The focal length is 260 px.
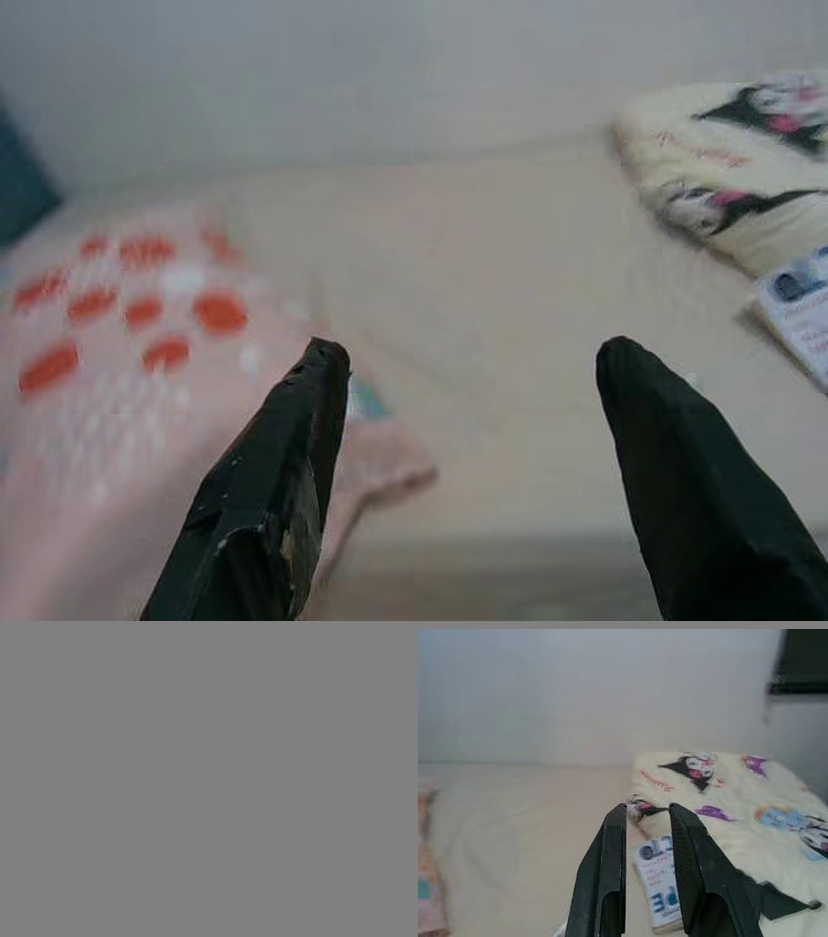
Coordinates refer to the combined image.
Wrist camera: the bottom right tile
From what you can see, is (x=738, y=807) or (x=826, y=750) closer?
(x=738, y=807)

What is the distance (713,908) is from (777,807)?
0.871m

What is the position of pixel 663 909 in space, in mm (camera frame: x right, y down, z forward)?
(83, 271, 538)

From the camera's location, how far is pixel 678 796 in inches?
34.42

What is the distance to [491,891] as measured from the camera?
60.9 centimetres

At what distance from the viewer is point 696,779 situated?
967mm

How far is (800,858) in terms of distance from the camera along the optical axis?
1.720 ft

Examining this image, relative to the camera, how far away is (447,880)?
0.639m

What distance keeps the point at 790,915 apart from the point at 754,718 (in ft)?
2.779

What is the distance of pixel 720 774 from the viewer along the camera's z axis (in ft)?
3.221

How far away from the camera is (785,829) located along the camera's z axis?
2.327ft

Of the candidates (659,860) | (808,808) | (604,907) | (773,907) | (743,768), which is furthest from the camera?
(743,768)

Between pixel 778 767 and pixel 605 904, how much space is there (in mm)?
1112

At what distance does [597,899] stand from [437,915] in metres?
0.613

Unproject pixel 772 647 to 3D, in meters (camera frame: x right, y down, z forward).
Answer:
(0.552, -0.486, 0.951)

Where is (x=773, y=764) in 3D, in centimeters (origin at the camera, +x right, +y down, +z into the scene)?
(58.7, -5.8, 101.0)

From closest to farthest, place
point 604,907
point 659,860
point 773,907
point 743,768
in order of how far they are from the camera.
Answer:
point 604,907, point 773,907, point 659,860, point 743,768

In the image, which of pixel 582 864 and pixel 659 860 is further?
pixel 659 860

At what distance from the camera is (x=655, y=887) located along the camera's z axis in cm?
58.0

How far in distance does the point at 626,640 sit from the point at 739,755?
2.081ft

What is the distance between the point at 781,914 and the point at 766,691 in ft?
2.873

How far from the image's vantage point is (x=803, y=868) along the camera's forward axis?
0.494m

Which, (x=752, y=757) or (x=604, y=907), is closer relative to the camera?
(x=604, y=907)
